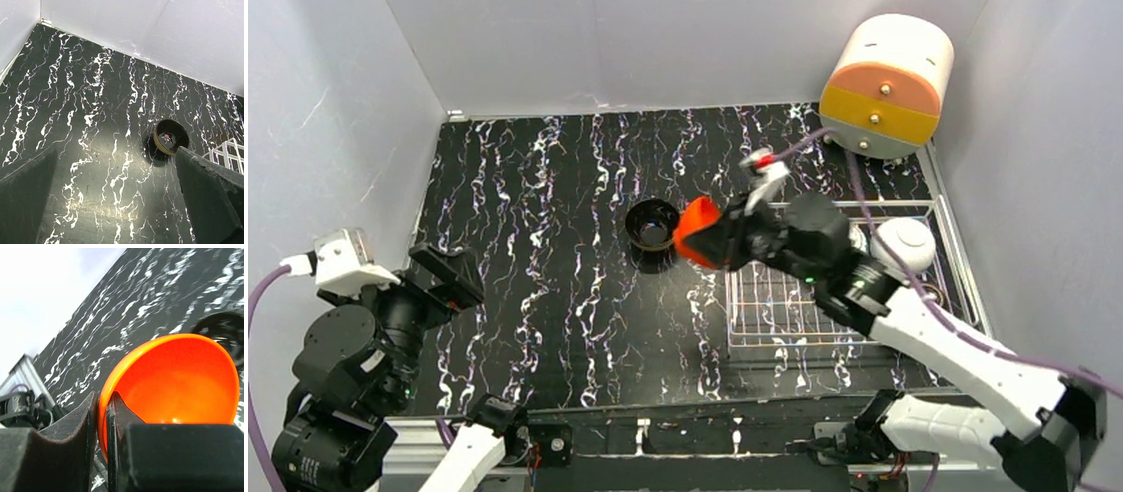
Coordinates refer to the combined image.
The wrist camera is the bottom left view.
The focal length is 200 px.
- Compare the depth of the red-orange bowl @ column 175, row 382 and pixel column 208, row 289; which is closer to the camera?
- the red-orange bowl @ column 175, row 382
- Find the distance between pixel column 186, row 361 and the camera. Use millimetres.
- ~169 millimetres
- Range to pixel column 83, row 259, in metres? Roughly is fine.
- ~0.67 metres
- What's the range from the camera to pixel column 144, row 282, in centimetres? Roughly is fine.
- ~60 centimetres
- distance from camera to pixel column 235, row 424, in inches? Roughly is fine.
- ~14 inches
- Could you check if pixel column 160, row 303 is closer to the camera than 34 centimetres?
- no
